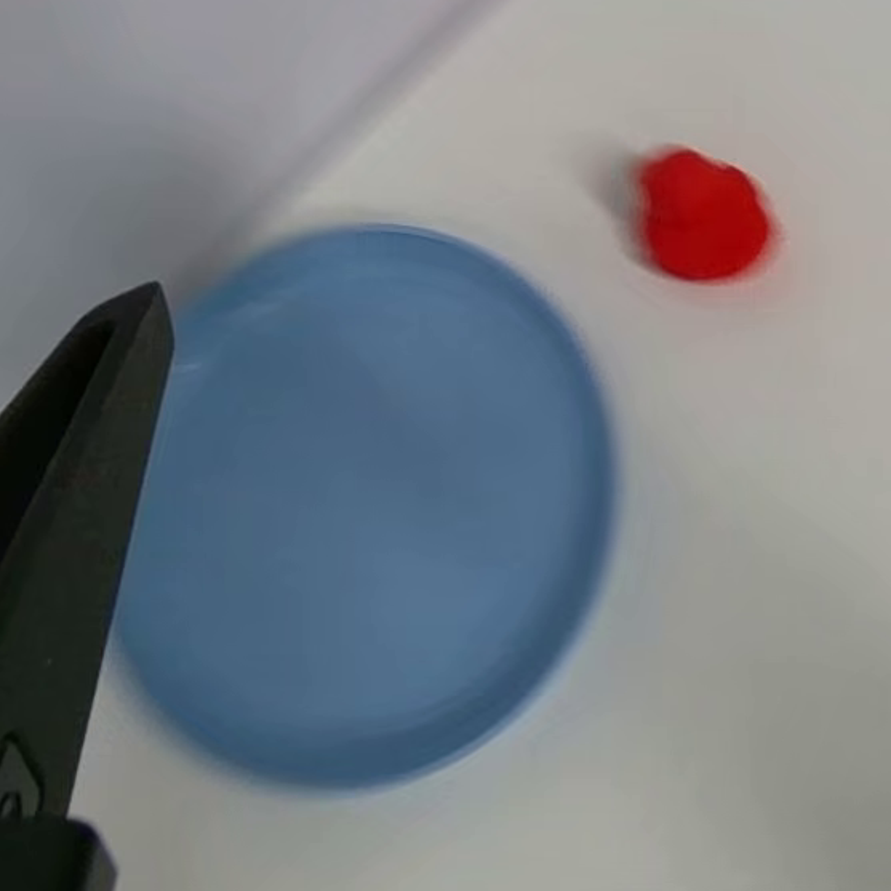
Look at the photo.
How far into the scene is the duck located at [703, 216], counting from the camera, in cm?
Roughly 35cm.
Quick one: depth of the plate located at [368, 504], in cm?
Roughly 38cm.
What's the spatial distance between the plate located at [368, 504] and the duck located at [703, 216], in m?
Roughly 0.16m.
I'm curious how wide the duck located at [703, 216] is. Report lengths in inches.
Roughly 2in.
